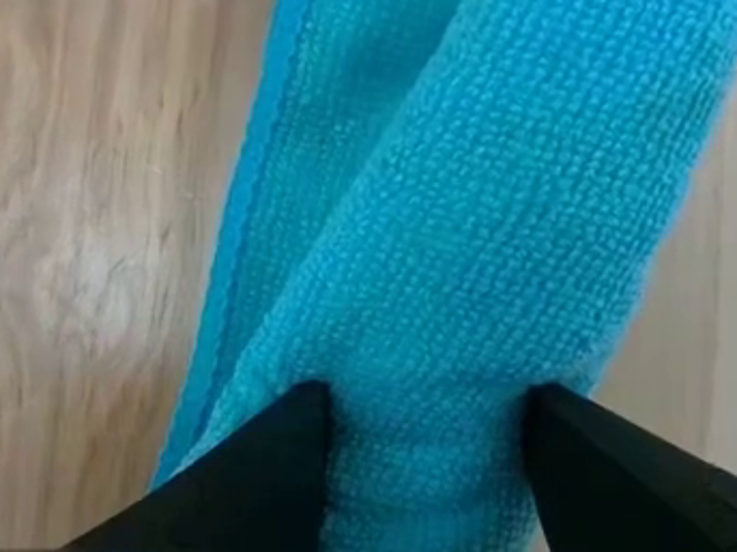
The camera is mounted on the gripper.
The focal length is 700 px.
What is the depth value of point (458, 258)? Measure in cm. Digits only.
9.9

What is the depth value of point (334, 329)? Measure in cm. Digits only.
10.1

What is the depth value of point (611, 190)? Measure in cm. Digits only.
10.0

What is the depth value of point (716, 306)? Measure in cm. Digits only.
11.1

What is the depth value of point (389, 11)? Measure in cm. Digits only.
11.5

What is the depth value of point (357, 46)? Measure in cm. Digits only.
11.4

